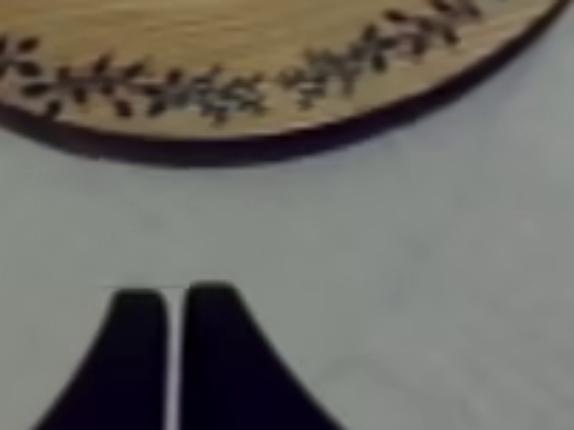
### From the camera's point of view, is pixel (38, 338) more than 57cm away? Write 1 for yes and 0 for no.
0

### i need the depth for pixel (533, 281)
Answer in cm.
About 33.7cm.

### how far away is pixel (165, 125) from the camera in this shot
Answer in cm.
About 35.1cm.

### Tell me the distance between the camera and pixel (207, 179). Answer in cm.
About 35.7cm.

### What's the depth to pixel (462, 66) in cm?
About 35.3cm.

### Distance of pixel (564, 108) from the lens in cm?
About 35.9cm.

